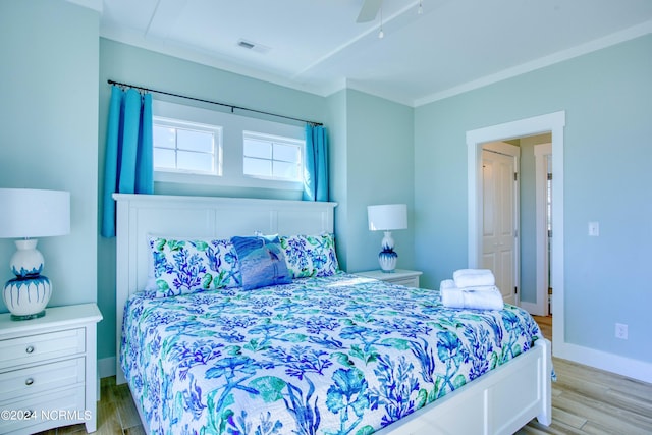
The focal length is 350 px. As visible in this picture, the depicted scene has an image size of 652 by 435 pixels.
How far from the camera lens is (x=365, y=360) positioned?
4.09 ft

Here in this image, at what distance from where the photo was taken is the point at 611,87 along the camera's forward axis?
9.05ft

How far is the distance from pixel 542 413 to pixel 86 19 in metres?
3.75

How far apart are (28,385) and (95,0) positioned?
2370 millimetres

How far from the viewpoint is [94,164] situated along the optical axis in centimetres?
236

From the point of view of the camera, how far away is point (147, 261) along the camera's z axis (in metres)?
2.65

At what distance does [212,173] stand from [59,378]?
1830 mm

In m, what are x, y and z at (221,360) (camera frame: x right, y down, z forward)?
(-0.37, 0.50, 1.22)

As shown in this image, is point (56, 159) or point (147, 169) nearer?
point (56, 159)

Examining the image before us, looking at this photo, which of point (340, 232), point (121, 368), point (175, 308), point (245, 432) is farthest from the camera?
point (340, 232)

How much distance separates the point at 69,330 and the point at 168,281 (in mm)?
573

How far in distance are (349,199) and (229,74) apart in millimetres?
1659

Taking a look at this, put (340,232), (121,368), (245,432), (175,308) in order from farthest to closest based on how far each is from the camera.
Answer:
(340,232)
(121,368)
(175,308)
(245,432)

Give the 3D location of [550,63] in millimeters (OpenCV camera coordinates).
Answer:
(1990, -1363, 3098)

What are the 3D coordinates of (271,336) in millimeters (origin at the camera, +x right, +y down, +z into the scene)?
(-228, 500, 1466)

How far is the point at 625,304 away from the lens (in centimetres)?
270

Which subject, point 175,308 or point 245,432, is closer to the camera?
point 245,432

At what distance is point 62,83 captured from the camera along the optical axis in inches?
88.4

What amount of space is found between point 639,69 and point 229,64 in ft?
10.8

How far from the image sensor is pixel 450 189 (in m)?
3.91

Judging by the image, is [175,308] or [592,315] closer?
[175,308]

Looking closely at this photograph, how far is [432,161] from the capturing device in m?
4.10

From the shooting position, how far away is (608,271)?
2.77 meters
